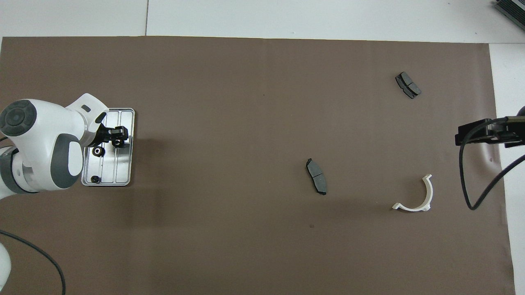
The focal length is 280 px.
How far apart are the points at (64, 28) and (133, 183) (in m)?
0.577
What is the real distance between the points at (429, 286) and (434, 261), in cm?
7.4
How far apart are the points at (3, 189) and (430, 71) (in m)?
1.167
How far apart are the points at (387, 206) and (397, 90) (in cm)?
36.9
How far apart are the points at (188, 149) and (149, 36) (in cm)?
40.2
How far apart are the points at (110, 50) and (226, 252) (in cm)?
75.3
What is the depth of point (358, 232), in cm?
85.1
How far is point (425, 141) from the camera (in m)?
0.890
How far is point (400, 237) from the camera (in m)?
0.850
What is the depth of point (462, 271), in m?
0.835
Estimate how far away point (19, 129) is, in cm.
49.9
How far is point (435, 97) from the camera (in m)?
0.902
